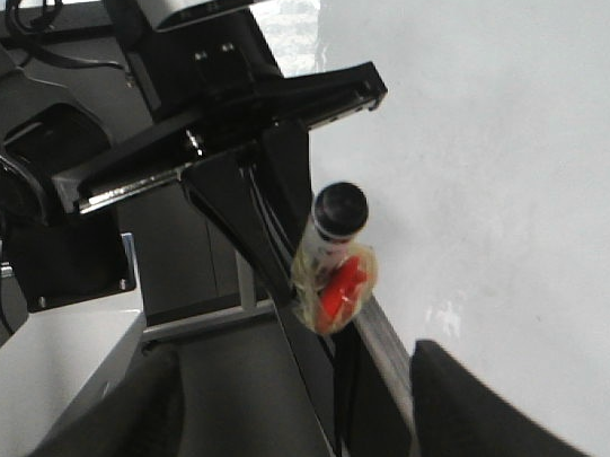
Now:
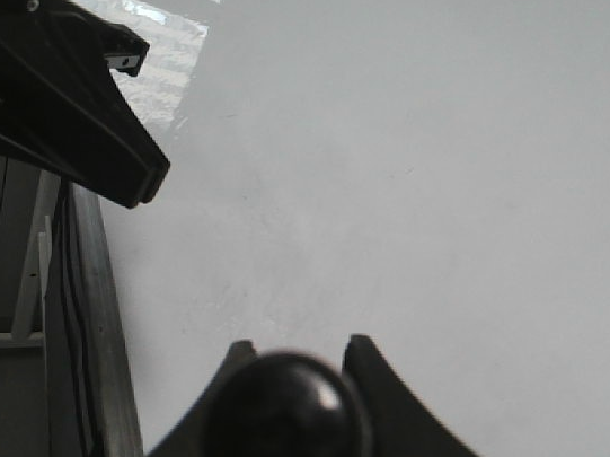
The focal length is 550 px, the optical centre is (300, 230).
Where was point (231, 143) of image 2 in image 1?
[374, 43]
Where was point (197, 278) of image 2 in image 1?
[378, 159]
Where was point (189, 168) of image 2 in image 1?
hidden
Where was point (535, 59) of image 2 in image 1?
out of view
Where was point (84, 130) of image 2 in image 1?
moved
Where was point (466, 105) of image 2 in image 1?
out of view
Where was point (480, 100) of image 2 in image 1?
out of view
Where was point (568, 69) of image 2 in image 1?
out of view
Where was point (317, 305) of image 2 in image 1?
[491, 139]
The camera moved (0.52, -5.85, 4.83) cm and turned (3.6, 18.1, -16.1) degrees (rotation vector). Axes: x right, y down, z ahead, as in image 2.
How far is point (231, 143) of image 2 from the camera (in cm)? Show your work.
Match in image 1: (374, 43)
Lens distortion: small
With the camera's turn undone = (374, 43) rotated by (-3.6, -18.1, 16.1) degrees = (245, 85)
Disparity in y = 85 - 143 = -58 px
Pixels from centre = 85 - 230 = -145 px
Depth = (focal length * move down - pixels from centre * move ahead) / disparity = (550 * (-5.85) - (-145) * 4.83) / (-58) = (-3217.5 - (-700.35)) / (-58) = -2517.15 / (-58) = 43.4 cm
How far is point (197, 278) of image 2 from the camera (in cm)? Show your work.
Match in image 1: (378, 159)
Lens distortion: small
With the camera's turn undone = (378, 159) rotated by (-3.6, -18.1, 16.1) degrees = (217, 194)
Disparity in y = 194 - 278 = -84 px
Pixels from centre = 194 - 230 = -36 px
Depth = (focal length * move down - pixels from centre * move ahead) / disparity = (550 * (-5.85) - (-36) * 4.83) / (-84) = (-3217.5 - (-173.88)) / (-84) = -3043.62 / (-84) = 36.2 cm
